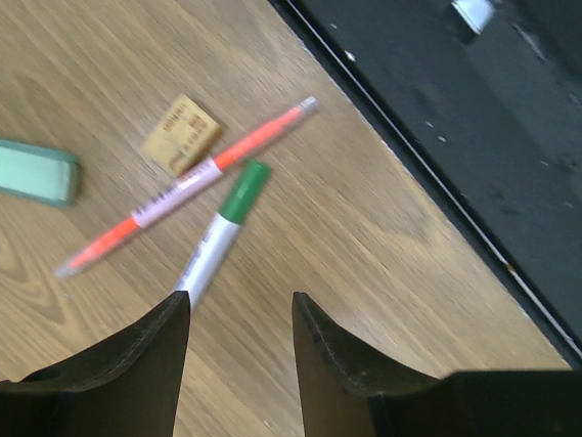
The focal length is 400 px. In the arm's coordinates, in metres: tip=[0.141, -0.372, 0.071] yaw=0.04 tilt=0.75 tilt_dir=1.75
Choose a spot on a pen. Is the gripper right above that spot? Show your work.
Pen: at (219, 237)
Spot straight below the gripper: (258, 273)
Gap right in the image ≈ -0.018 m
Gap up in the image ≈ 0.018 m
Image right, in the arm's axes = (cos(yaw), sin(yaw)) = (cos(0.04), sin(0.04)) = (0.999, 0.040)
Image up, in the arm's axes = (-sin(yaw), cos(yaw)) = (-0.040, 0.999)
Move = gap right × image right + gap up × image up = -0.018 × (0.999, 0.040) + 0.018 × (-0.040, 0.999) = (-0.019, 0.017) m
New position = tip + move = (0.141, -0.372) + (-0.019, 0.017) = (0.122, -0.355) m
Distance to move = √((-0.019)² + 0.017²) = 0.025 m
Lined up (within 0.02 m)? 0.025 ≥ 0.02, so no
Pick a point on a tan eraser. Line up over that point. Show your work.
Tan eraser: at (185, 133)
Spot straight below the gripper: (258, 273)
Gap right in the image ≈ -0.031 m
Gap up in the image ≈ 0.066 m
Image right, in the arm's axes = (cos(yaw), sin(yaw)) = (cos(0.04), sin(0.04)) = (0.999, 0.040)
Image up, in the arm's axes = (-sin(yaw), cos(yaw)) = (-0.040, 0.999)
Move = gap right × image right + gap up × image up = -0.031 × (0.999, 0.040) + 0.066 × (-0.040, 0.999) = (-0.034, 0.065) m
New position = tip + move = (0.141, -0.372) + (-0.034, 0.065) = (0.107, -0.307) m
Distance to move = √((-0.034)² + 0.065²) = 0.073 m
Lined up before the move (within 0.02 m)? 0.073 ≥ 0.02, so no
